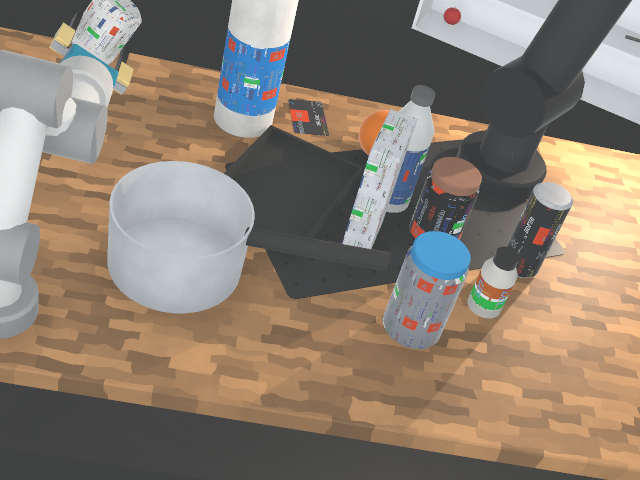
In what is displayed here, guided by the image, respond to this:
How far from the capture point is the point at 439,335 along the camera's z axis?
1168mm

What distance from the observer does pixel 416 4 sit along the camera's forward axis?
11.792 feet

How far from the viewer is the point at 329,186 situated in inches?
53.43

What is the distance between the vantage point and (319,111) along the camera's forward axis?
1491 millimetres

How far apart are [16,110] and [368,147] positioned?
566 mm

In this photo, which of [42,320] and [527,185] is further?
[527,185]

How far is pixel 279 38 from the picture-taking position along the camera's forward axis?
51.26 inches

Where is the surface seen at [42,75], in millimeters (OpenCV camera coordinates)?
(-281, -167, 972)

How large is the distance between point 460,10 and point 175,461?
2183 mm

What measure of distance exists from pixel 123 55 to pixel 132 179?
193 millimetres

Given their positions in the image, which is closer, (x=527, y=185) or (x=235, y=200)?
(x=235, y=200)

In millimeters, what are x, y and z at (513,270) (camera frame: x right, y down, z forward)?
(241, 38, 1193)

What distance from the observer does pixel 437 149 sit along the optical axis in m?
1.481

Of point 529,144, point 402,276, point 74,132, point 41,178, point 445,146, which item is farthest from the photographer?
point 445,146

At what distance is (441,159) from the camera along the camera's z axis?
1262 mm

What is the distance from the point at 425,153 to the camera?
129.1cm

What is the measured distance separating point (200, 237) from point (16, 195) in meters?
0.292
